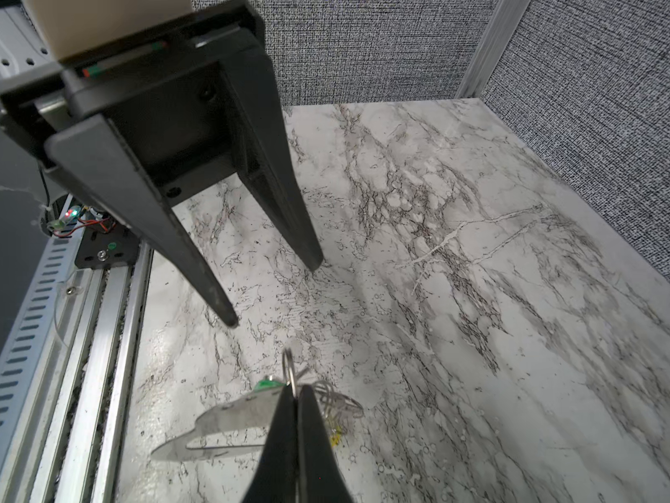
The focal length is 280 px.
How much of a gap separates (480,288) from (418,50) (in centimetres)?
55.0

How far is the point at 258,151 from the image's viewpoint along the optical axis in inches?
4.44

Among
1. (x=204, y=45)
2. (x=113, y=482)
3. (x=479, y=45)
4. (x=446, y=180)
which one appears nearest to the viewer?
(x=204, y=45)

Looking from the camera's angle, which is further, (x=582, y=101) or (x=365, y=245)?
(x=582, y=101)

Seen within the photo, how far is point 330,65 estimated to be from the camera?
63.0 cm

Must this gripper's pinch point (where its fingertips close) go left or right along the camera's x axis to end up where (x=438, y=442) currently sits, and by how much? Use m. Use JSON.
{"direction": "right", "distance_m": 0.111}

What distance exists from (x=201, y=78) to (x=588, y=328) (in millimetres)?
489

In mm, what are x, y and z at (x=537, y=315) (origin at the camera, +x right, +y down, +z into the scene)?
(251, 74, 395)

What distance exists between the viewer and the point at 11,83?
0.078 m

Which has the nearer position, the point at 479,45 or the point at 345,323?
the point at 345,323

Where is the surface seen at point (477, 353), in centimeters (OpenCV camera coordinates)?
(16.0, 10.8, 35.1)

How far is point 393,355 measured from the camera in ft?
1.087

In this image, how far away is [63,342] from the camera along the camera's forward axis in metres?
0.272

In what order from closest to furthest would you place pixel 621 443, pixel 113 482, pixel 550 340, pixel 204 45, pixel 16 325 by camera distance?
1. pixel 204 45
2. pixel 113 482
3. pixel 16 325
4. pixel 621 443
5. pixel 550 340

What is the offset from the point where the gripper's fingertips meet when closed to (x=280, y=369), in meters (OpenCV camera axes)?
(-0.047, 0.071, 0.205)

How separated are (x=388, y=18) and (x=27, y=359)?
2.590 ft

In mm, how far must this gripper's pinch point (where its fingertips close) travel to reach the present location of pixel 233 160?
117

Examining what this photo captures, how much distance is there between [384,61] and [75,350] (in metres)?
0.755

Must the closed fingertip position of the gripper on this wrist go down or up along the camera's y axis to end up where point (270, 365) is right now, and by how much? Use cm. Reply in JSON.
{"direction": "down", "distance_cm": 6.7}

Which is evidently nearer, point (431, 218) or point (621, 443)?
point (621, 443)

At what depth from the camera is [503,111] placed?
0.708m

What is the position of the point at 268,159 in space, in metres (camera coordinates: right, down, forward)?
(-0.028, -0.035, 0.111)

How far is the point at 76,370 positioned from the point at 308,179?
1.256 feet

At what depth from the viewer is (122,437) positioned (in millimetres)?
247

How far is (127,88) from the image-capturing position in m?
0.086

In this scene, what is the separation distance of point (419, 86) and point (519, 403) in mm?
681

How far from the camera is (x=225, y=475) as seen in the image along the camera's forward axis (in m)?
0.244
